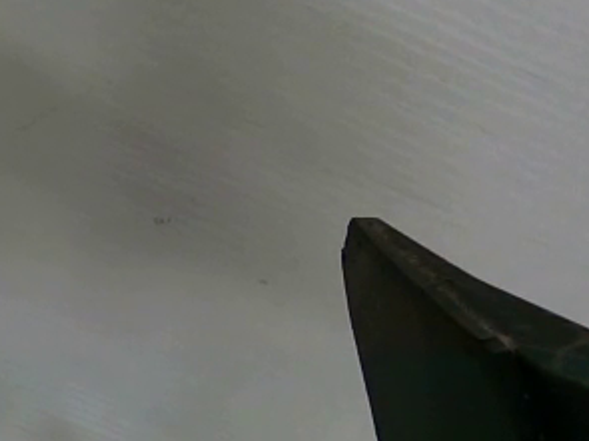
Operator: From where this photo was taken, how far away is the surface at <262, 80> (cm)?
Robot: The camera is 21.7 cm from the surface at <262, 80>.
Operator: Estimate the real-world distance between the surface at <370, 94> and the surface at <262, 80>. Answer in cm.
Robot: About 3.0 cm, straight-line.
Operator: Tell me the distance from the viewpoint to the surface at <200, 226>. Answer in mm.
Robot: It's about 245 mm away.
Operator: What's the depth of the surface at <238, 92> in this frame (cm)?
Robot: It's 21.9 cm away.
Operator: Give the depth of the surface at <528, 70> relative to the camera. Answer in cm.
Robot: 21.5 cm.
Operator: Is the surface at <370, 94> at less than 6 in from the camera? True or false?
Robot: false
